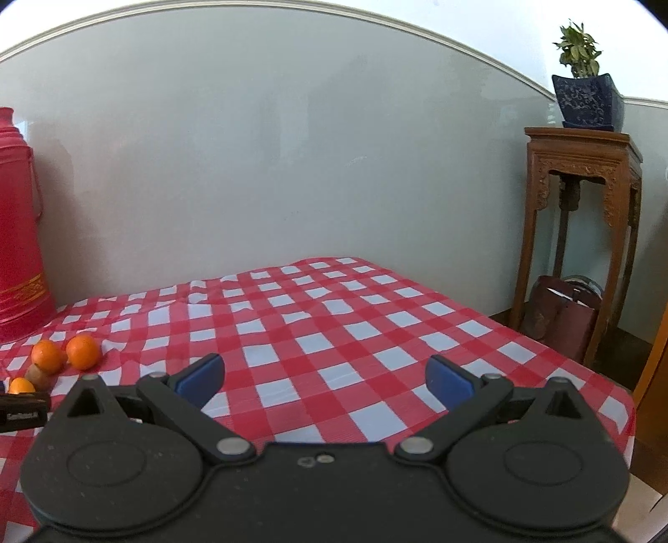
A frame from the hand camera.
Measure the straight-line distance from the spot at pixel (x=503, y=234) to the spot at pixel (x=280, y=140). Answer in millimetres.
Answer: around 704 mm
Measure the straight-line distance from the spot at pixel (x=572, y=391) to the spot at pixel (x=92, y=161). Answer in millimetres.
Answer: around 624 mm
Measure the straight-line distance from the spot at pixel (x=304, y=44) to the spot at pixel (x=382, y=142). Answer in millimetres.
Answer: around 264 mm
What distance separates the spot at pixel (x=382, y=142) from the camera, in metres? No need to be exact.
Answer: around 0.59 m
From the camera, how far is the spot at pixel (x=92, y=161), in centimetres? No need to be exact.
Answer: around 39 cm
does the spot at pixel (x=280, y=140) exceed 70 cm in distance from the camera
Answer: no
